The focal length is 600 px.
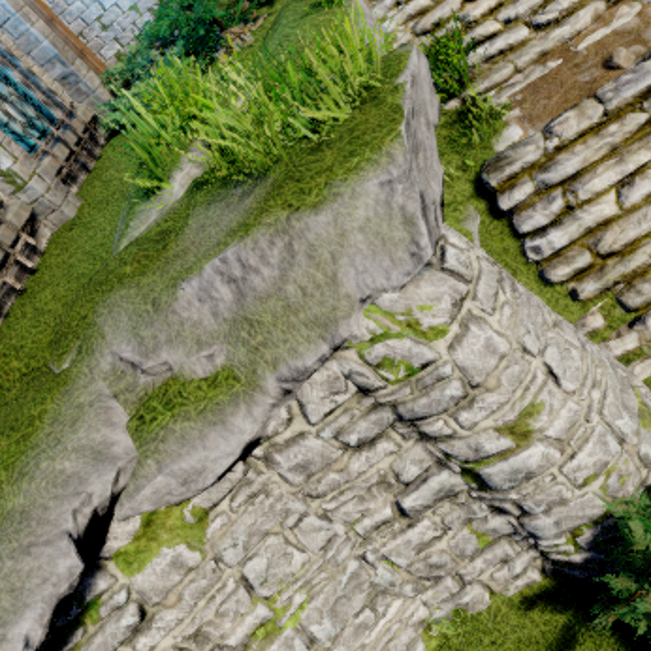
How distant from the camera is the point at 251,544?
4.96 m

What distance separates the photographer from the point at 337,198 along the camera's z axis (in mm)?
4243

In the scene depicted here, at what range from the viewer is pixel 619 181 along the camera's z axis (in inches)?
268

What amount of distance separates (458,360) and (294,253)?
1420 mm

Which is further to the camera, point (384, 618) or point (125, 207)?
point (125, 207)

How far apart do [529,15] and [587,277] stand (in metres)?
4.19

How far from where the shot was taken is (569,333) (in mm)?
4902

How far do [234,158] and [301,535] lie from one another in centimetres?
349

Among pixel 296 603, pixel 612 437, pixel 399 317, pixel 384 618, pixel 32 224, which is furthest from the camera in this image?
pixel 32 224

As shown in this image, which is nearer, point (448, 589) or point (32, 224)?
point (448, 589)

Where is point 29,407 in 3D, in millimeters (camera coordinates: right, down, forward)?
(-2363, 659, 5266)

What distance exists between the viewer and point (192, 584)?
4.85 metres

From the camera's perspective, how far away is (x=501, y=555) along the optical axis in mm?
5511

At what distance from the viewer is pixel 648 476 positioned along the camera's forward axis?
4.99 meters

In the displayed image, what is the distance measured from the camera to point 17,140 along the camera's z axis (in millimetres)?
9308

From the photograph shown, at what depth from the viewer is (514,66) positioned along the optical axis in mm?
8150

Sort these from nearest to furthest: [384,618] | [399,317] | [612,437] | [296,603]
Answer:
1. [399,317]
2. [612,437]
3. [296,603]
4. [384,618]

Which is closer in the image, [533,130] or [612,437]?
[612,437]

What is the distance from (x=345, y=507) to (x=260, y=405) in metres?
1.27

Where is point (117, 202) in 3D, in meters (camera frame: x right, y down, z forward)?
(-2.59, -1.59, 8.07)

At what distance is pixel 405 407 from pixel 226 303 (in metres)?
1.55

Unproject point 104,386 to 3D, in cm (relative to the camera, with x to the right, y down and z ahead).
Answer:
(-170, 48, 503)

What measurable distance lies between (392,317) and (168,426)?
1810mm
